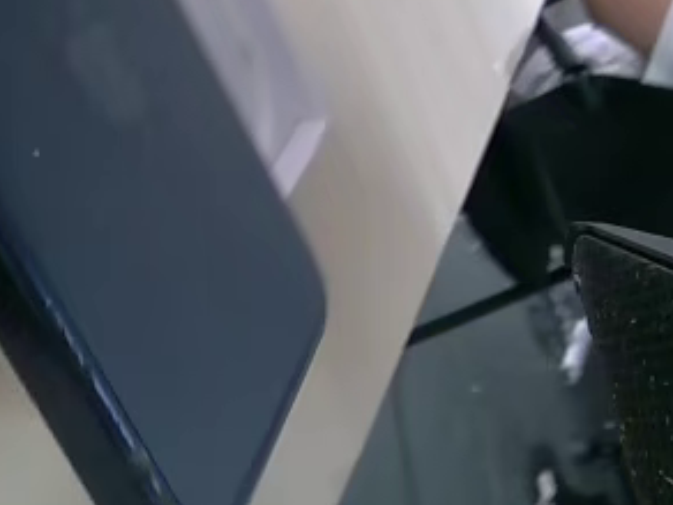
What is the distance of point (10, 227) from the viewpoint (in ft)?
0.299

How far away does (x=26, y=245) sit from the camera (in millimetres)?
92

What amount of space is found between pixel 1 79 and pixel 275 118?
0.145 metres

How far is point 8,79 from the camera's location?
99mm

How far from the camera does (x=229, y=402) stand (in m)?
0.120

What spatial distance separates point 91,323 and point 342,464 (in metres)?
0.157

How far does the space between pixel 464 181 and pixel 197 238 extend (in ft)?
0.803

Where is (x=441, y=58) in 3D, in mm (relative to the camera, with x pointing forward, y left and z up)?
(371, -41, 78)

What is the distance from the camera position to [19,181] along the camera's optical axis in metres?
0.095

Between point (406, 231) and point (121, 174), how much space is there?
8.01 inches

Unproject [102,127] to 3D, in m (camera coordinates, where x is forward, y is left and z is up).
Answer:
(0.115, 0.030, 0.016)

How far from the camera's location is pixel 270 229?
157mm

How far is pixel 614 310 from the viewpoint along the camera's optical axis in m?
0.102

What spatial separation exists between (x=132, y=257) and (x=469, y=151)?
0.279m

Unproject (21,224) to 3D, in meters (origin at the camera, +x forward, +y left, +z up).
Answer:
(0.093, 0.033, 0.003)

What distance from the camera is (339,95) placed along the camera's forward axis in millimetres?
290

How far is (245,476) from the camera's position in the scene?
0.117 meters
